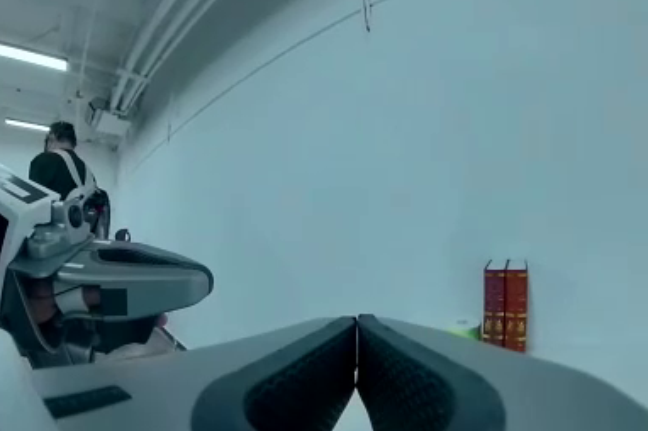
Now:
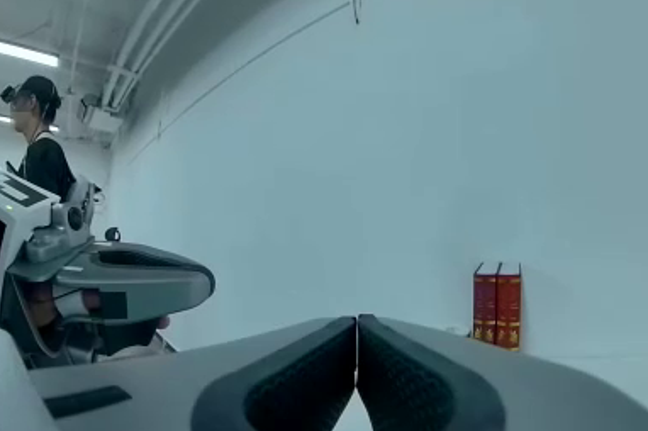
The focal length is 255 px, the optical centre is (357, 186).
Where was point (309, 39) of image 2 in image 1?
[318, 44]
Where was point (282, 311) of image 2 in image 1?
[293, 309]
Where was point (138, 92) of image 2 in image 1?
[146, 96]
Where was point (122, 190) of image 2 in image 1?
[130, 193]
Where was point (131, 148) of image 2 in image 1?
[139, 151]
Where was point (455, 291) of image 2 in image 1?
[466, 285]
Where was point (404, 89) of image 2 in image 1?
[412, 91]
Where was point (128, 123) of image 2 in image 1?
[136, 126]
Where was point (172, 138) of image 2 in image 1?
[182, 141]
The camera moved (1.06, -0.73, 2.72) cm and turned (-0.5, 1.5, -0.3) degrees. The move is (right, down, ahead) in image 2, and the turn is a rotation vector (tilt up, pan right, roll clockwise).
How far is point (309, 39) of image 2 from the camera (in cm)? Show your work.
Same point in image 1: (318, 44)
Lens distortion: too large to triangulate
Depth by eye ≈ 118.2 cm
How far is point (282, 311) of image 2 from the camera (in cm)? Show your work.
Same point in image 1: (293, 309)
Lens distortion: too large to triangulate
Depth by eye ≈ 106.2 cm
